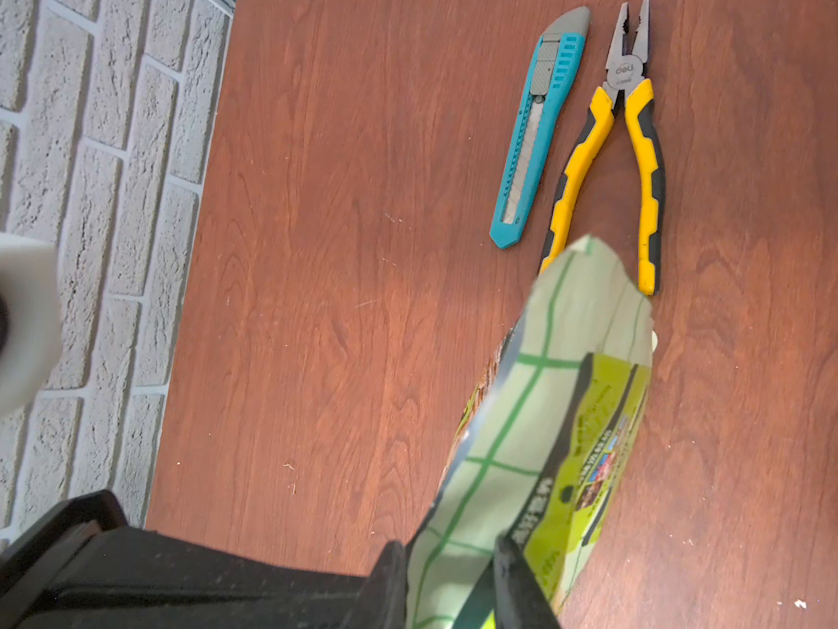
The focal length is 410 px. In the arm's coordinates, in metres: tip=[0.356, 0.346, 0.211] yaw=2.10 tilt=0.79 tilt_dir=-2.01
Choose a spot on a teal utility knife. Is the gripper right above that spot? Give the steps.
Teal utility knife: at (563, 39)
Going straight down, the gripper lands at: (456, 566)
Offset right in the image ≈ -0.014 m (as if seen from straight overhead; perspective puts the point's pixel right of the landing spot)
Offset up in the image ≈ 0.273 m
Image right, in the arm's axes = (cos(yaw), sin(yaw)) = (cos(2.10), sin(2.10)) = (-0.505, 0.863)
Image up, in the arm's axes = (-sin(yaw), cos(yaw)) = (-0.863, -0.505)
Move = offset right · image right + offset up · image up = -0.014 · (-0.505, 0.863) + 0.273 · (-0.863, -0.505) = (-0.229, -0.150) m
New position = tip + move = (0.356, 0.346) + (-0.229, -0.150) = (0.127, 0.196) m
Length of the move = √((-0.229)² + (-0.150)²) = 0.274 m
Lined up (within 0.02 m)? 0.274 ≥ 0.02, so no
